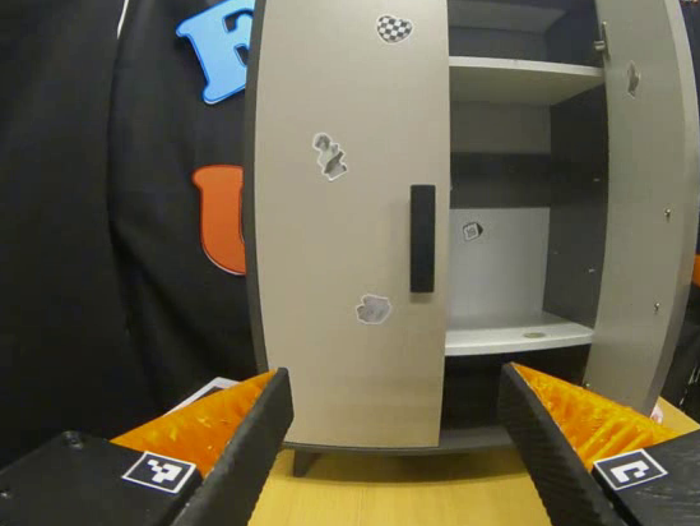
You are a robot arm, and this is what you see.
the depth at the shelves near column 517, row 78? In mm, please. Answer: Close to 499 mm.
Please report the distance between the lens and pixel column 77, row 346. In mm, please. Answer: That's 849 mm.
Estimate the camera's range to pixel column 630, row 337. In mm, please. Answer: I'd estimate 399 mm.
